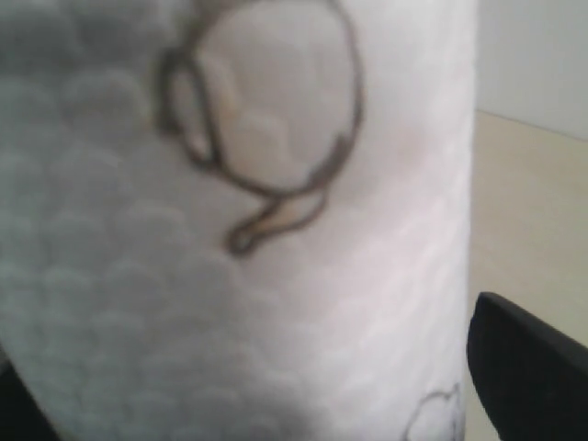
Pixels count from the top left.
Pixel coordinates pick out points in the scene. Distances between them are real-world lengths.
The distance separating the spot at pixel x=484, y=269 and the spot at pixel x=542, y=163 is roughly 8.1 inches.
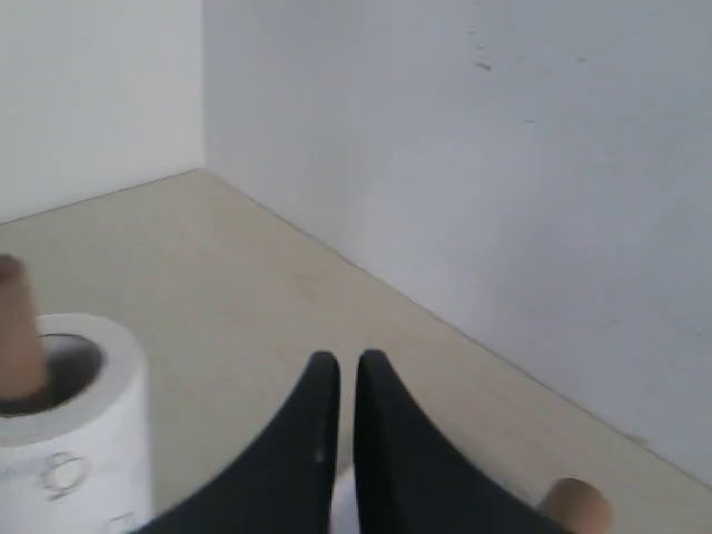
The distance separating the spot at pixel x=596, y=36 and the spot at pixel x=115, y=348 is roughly 17.9 inches.
